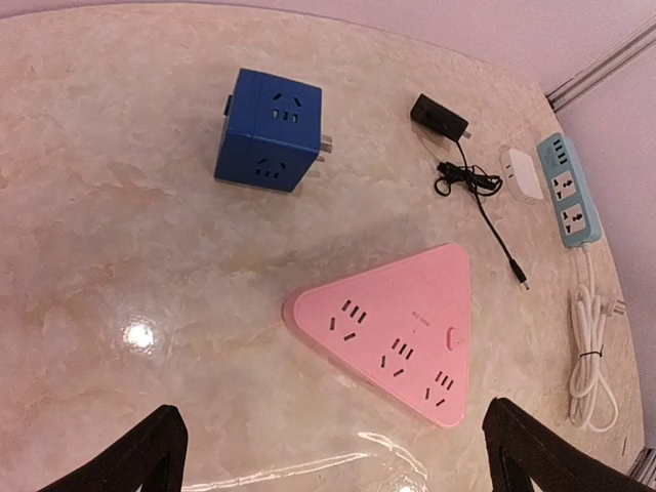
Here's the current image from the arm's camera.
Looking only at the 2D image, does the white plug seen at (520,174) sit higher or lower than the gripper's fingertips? higher
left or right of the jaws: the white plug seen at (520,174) right
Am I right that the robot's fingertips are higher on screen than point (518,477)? yes
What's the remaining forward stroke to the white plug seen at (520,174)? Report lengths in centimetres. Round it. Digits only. 32
